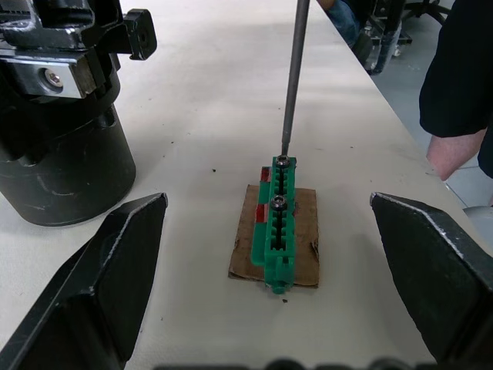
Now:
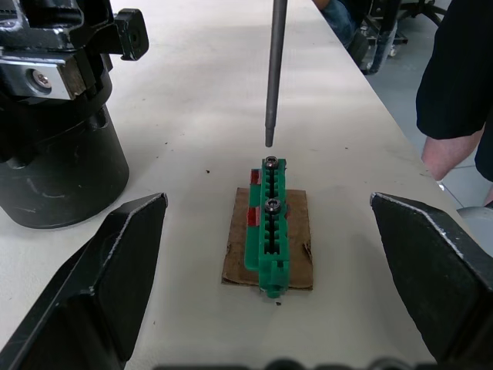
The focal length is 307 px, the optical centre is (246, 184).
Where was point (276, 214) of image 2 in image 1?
[283, 211]
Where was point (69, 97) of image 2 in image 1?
[80, 96]
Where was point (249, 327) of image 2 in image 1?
[255, 324]
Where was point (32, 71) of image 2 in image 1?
[44, 70]
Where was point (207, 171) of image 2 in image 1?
[213, 170]
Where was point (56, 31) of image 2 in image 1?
[68, 31]
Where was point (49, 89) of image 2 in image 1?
[61, 87]
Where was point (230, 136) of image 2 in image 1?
[236, 136]
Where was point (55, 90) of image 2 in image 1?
[66, 89]
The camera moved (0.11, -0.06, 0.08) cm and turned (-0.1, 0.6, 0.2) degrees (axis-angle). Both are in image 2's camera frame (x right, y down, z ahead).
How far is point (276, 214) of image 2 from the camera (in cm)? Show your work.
Match in image 1: (283, 211)
Lens distortion: small
Corrected for the turn = (283, 211) rotated by (0.1, -0.6, -0.2) degrees = (280, 210)
Disparity in x = 280 - 276 = 4 px, too small to triangulate
Depth: about 9.3 cm
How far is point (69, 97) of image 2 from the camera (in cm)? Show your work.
Match in image 1: (80, 96)
Lens distortion: small
Corrected for the turn = (80, 96) rotated by (0.1, -0.6, -0.2) degrees = (75, 96)
Disparity in x = 75 - 69 = 6 px, too small to triangulate
Depth: about 7.1 cm
